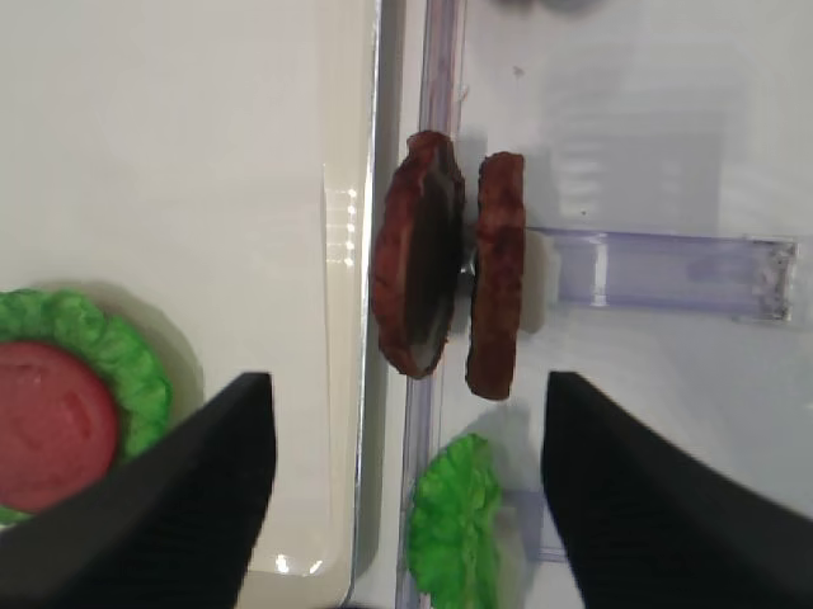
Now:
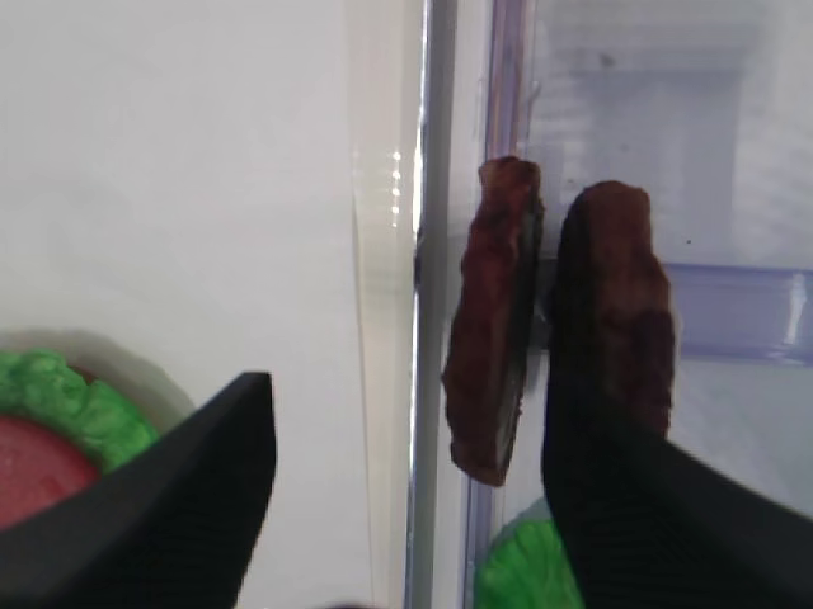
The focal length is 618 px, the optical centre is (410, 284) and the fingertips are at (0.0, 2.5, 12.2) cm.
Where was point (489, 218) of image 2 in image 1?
[406, 167]
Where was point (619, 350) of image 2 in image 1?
[486, 253]
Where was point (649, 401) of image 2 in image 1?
[505, 288]
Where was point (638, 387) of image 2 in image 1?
[497, 278]
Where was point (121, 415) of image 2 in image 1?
[130, 343]
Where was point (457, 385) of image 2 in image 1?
[378, 280]
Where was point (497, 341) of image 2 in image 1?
[404, 246]
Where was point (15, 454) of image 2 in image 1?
[43, 374]
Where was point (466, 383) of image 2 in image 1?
[383, 278]
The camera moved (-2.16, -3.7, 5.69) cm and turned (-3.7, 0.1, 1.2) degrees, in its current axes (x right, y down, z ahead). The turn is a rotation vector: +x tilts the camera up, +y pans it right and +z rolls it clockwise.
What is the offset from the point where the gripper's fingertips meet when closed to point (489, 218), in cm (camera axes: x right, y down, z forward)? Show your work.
Match in image 1: (406, 167)
Lens distortion: small
With the camera's turn undone = (406, 167) rotated by (3.7, -0.1, -1.2) degrees = (402, 125)
Disparity in y = 125 - 218 = -93 px
Pixels from centre = 125 - 284 = -159 px
Depth = (focal length · move down - pixels from centre · move ahead) / disparity = (618 · (-3.7) - (-159) · 5.69) / (-93) = (-2286.6 - (-904.71)) / (-93) = -1381.89 / (-93) = 14.9 cm
Right of the camera = (x - centre x) · depth / focal length = (489 - 410) · 14.9 / 618 = 1.9 cm
Down from the camera = (y - centre y) · depth / focal length = (218 - 284) · 14.9 / 618 = -1.6 cm
Offset = (right, down, depth) - fingertips = (1.9, -1.6, 14.9) - (0.0, 2.5, 12.2) = (1.9, -4.1, 2.7) cm
Between the fingers? no
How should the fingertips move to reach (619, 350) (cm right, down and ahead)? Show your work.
Match in image 1: (486, 253)
Lens distortion: small
With the camera's turn undone = (486, 253) rotated by (3.7, -0.1, -1.2) degrees = (484, 211)
Disparity in y = 211 - 350 = -139 px
Pixels from centre = 211 - 284 = -73 px
Depth = (focal length · move down - pixels from centre · move ahead) / disparity = (618 · (-3.7) - (-73) · 5.69) / (-139) = (-2286.6 - (-415.37)) / (-139) = -1871.23 / (-139) = 13.5 cm
Right of the camera = (x - centre x) · depth / focal length = (619 - 410) · 13.5 / 618 = 4.6 cm
Down from the camera = (y - centre y) · depth / focal length = (350 - 284) · 13.5 / 618 = 1.4 cm
Offset = (right, down, depth) - fingertips = (4.6, 1.4, 13.5) - (0.0, 2.5, 12.2) = (4.6, -1.1, 1.3) cm
Between the fingers? no
